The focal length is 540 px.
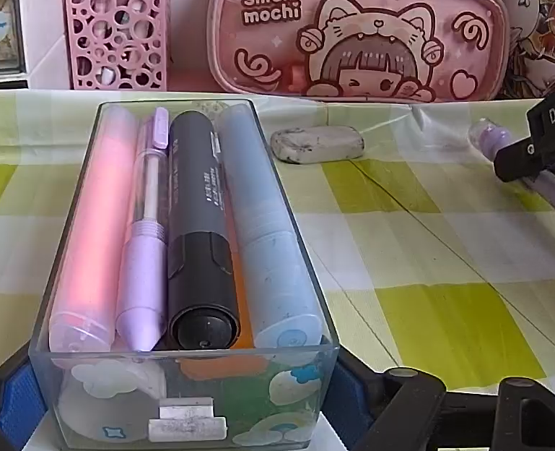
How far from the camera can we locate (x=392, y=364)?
18.1cm

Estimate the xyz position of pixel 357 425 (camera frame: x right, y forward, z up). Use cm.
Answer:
(1.8, 11.0, -4.3)

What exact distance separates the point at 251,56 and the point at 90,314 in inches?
10.22

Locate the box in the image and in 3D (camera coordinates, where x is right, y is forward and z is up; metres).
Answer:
[75,406], at (-0.049, 0.122, -0.045)

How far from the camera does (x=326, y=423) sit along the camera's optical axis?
155 mm

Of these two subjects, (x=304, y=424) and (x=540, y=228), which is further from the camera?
(x=540, y=228)

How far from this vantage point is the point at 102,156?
189 mm

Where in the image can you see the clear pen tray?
(183,428)

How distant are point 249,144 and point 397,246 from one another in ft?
0.278

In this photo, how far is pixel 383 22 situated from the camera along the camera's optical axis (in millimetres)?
342

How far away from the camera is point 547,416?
0.083m

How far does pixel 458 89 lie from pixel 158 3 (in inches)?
8.88

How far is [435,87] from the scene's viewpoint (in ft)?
1.235

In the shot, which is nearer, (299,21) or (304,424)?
(304,424)

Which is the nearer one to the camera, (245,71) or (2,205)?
(2,205)

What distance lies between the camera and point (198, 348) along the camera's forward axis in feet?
0.400

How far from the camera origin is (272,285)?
13.6 centimetres

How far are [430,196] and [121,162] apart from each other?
0.546ft

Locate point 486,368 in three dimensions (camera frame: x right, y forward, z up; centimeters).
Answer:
(7.7, 18.1, -5.1)
